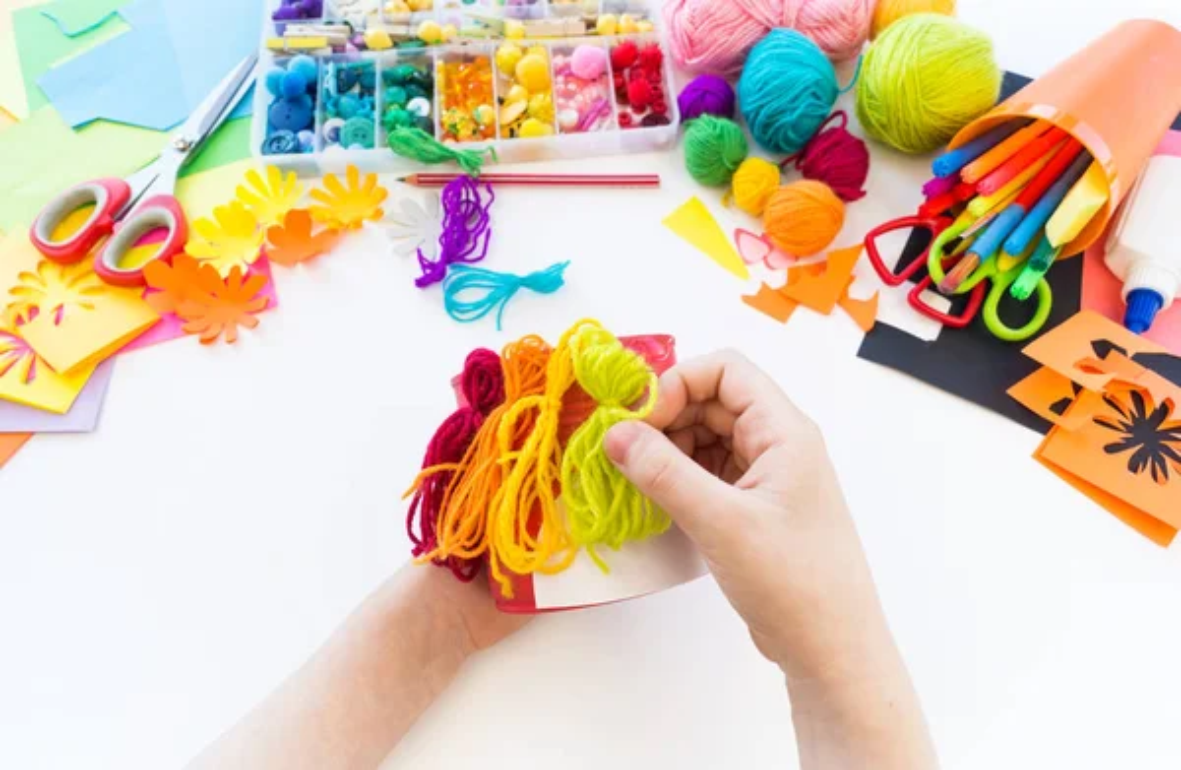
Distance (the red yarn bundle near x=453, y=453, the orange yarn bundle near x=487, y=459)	22 mm
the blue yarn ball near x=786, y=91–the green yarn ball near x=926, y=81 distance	76 mm
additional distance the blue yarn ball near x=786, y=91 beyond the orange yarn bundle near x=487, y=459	148 mm
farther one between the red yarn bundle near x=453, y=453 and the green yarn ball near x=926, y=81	the green yarn ball
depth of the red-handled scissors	573 mm
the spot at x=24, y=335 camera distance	536 mm
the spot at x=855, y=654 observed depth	399 mm
